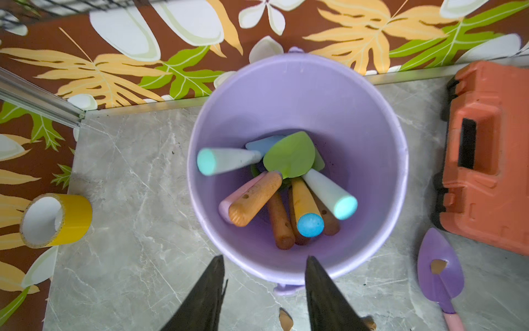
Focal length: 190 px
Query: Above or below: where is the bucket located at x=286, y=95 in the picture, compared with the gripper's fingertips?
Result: above
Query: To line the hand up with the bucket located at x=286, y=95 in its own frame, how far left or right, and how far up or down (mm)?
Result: 30 millimetres to the right, 55 millimetres up
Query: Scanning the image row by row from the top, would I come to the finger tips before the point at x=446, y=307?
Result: yes
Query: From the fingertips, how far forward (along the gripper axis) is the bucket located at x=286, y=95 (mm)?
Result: approximately 181 millimetres
